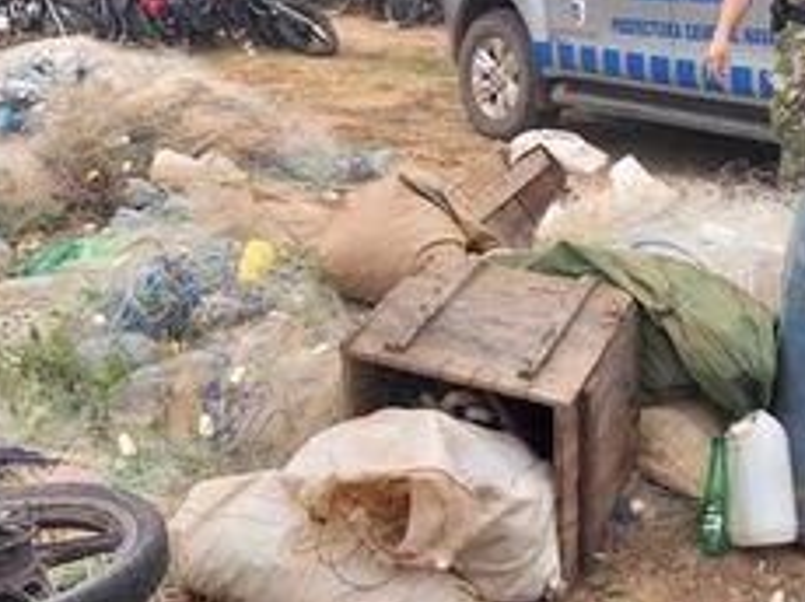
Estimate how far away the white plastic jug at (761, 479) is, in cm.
366.2
